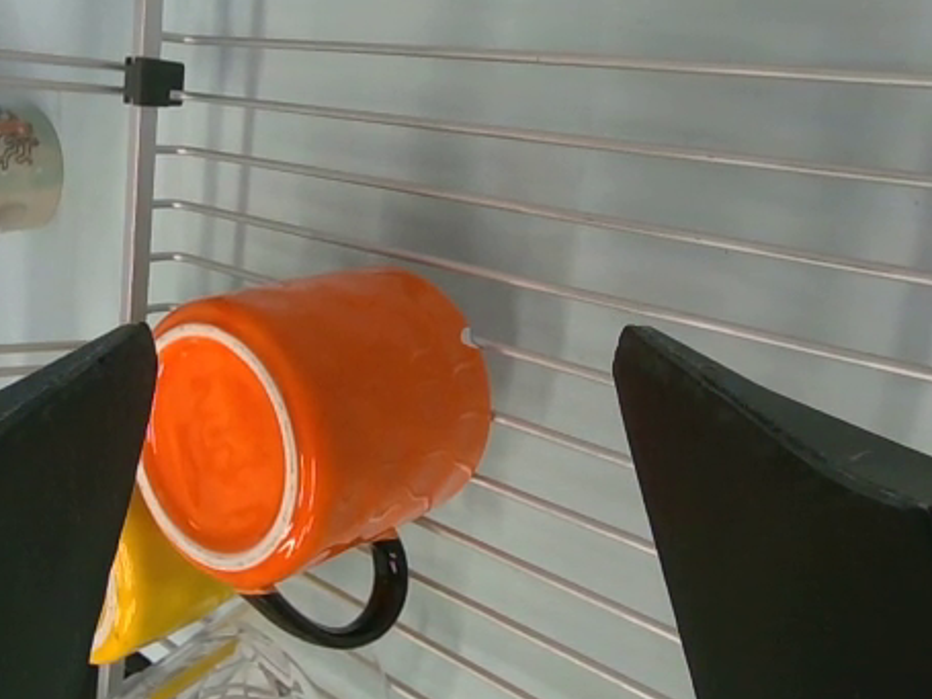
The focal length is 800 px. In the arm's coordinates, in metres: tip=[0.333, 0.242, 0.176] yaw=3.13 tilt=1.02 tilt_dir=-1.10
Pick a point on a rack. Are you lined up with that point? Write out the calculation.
Rack: pixel (719, 142)
Spot straight below the gripper: (665, 288)
Error right in the image ≈ 0.018 m
Error up in the image ≈ 0.048 m
Image right, in the arm's axes = (cos(yaw), sin(yaw)) = (cos(3.13), sin(3.13)) = (-1.000, 0.012)
Image up, in the arm's axes = (-sin(yaw), cos(yaw)) = (-0.012, -1.000)
Move = error right × image right + error up × image up = 0.018 × (-1.000, 0.012) + 0.048 × (-0.012, -1.000) = (-0.019, -0.048) m
Target = tip + move = (0.333, 0.242) + (-0.019, -0.048) = (0.314, 0.194) m
Distance to move = √((-0.019)² + (-0.048)²) = 0.052 m
Lined up (within 0.02 m)? 0.052 ≥ 0.02, so no
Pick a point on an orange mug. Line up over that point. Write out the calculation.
Orange mug: pixel (324, 400)
Spot straight below the gripper: (665, 288)
Error right in the image ≈ -0.049 m
Error up in the image ≈ -0.024 m
Image right, in the arm's axes = (cos(yaw), sin(yaw)) = (cos(3.13), sin(3.13)) = (-1.000, 0.012)
Image up, in the arm's axes = (-sin(yaw), cos(yaw)) = (-0.012, -1.000)
Move = error right × image right + error up × image up = -0.049 × (-1.000, 0.012) + (-0.024) × (-0.012, -1.000) = (0.049, 0.023) m
Target = tip + move = (0.333, 0.242) + (0.049, 0.023) = (0.382, 0.265) m
Distance to move = √(0.049² + 0.023²) = 0.054 m
Already lined up (within 0.02 m)? 0.054 ≥ 0.02, so no
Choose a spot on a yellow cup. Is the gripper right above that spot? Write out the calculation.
Yellow cup: pixel (160, 593)
Spot straight below the gripper: (665, 288)
Error right in the image ≈ -0.126 m
Error up in the image ≈ -0.097 m
Image right, in the arm's axes = (cos(yaw), sin(yaw)) = (cos(3.13), sin(3.13)) = (-1.000, 0.012)
Image up, in the arm's axes = (-sin(yaw), cos(yaw)) = (-0.012, -1.000)
Move = error right × image right + error up × image up = -0.126 × (-1.000, 0.012) + (-0.097) × (-0.012, -1.000) = (0.127, 0.095) m
Target = tip + move = (0.333, 0.242) + (0.127, 0.095) = (0.460, 0.337) m
Distance to move = √(0.127² + 0.095²) = 0.159 m
Lined up (within 0.02 m)? 0.159 ≥ 0.02, so no
